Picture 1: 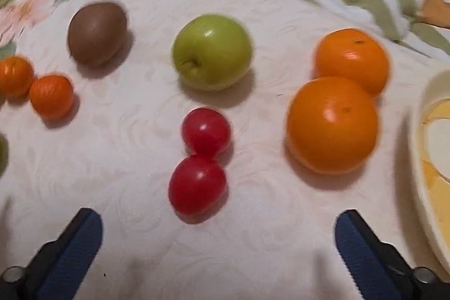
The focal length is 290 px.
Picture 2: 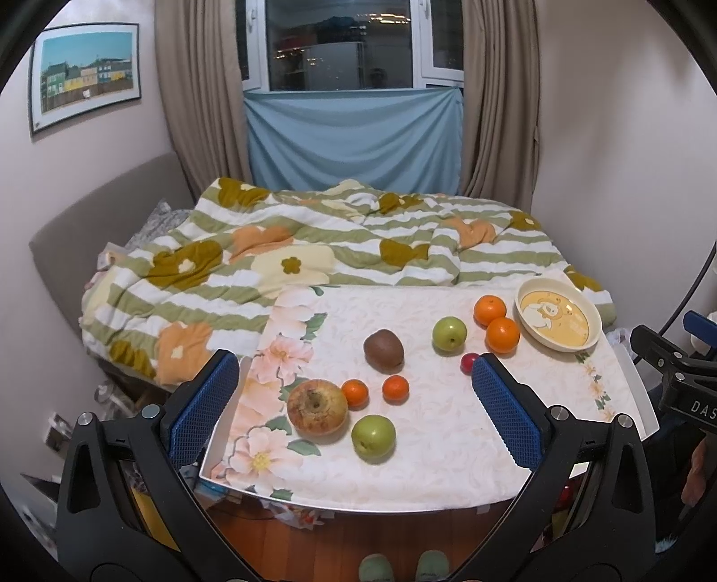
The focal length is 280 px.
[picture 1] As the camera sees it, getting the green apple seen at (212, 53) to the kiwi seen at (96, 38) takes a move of 3.5 inches to the left, 0.9 inches up and 1.1 inches forward.
